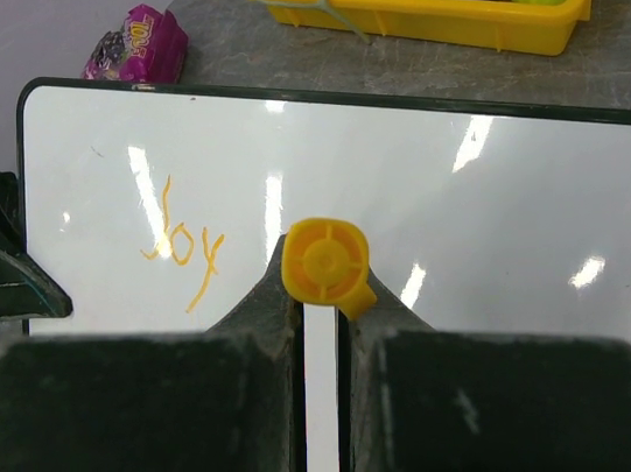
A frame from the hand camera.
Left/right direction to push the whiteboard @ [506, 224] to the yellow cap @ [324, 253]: left.
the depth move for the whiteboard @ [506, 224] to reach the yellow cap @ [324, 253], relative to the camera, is closer
